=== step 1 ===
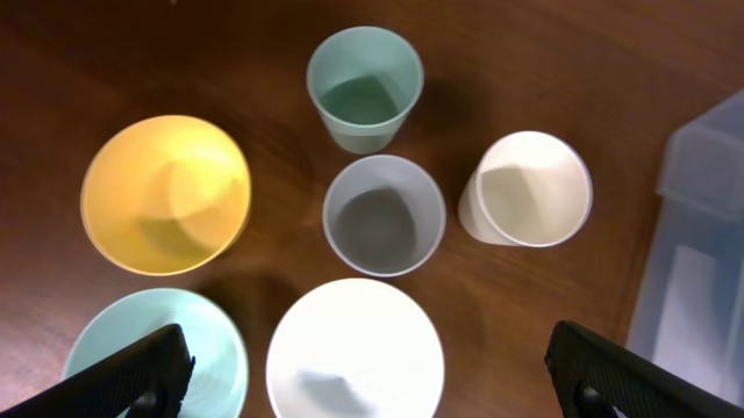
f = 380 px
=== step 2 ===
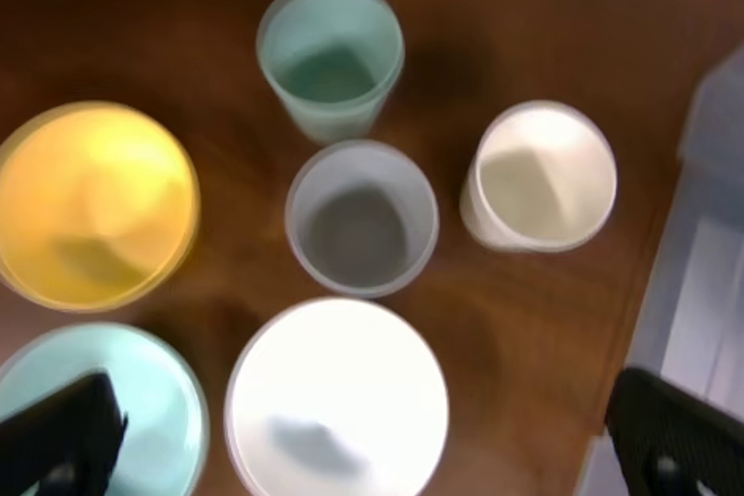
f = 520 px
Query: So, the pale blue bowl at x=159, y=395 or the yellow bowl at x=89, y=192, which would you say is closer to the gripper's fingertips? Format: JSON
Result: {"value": "pale blue bowl"}
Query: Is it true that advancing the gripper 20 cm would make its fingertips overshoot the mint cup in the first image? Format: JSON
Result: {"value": false}
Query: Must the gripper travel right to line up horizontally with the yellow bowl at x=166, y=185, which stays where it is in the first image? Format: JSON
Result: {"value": false}
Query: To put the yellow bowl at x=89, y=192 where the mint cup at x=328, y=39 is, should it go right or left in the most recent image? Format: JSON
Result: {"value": "right"}
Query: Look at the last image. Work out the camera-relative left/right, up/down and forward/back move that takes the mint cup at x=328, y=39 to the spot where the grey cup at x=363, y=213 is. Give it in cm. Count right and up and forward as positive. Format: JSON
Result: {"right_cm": 2.2, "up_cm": -11.1, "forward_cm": 1.4}
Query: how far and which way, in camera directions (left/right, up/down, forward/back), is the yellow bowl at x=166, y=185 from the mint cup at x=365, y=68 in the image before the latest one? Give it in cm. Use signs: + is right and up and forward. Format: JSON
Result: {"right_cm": -16.7, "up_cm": -9.2, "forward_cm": 1.6}
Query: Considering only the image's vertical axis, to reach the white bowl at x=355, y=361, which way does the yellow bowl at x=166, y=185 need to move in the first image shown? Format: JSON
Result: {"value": "down"}
